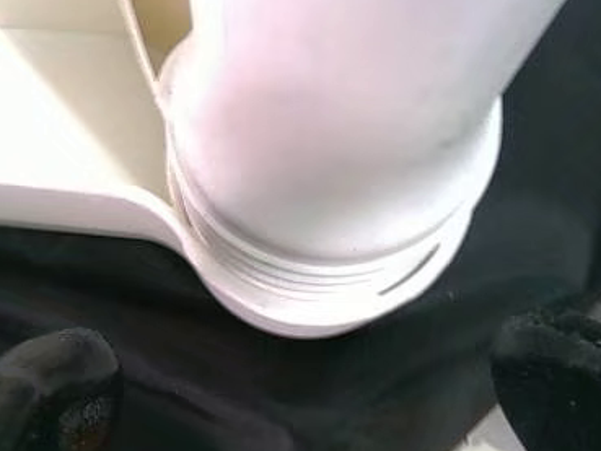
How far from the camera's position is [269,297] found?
140mm

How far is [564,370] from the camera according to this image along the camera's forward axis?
8.4 centimetres

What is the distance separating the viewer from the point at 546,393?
88mm

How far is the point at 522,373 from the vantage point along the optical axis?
0.096m

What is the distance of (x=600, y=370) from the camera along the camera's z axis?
0.258 ft

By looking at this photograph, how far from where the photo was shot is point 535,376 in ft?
0.300

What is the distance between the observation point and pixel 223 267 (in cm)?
14.3
